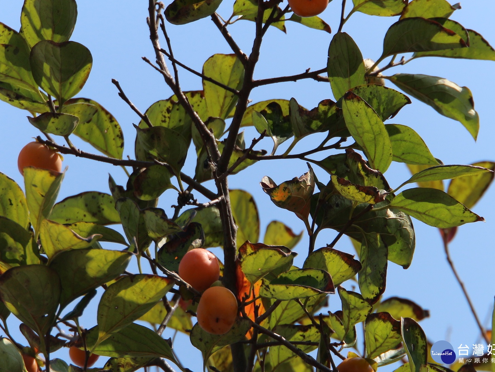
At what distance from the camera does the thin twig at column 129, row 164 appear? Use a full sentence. Seen from the camera, the thin twig at column 129, row 164 lies at a depth of 860 millimetres.
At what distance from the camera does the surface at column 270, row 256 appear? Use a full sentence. Seen from the camera, the surface at column 270, row 256 lies at a depth of 732 millimetres.
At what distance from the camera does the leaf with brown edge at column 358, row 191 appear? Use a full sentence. Seen from the camera, the leaf with brown edge at column 358, row 191 lies at a depth of 741 millimetres.
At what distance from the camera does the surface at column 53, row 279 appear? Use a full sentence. Seen from the camera, the surface at column 53, row 279 lies at a depth of 689 millimetres.
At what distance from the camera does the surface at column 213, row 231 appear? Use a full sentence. Seen from the camera, the surface at column 213, row 231 lies at a depth of 927 millimetres.
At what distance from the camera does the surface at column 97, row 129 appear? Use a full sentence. Seen from the camera, the surface at column 97, row 129 lies at a depth of 928 millimetres.
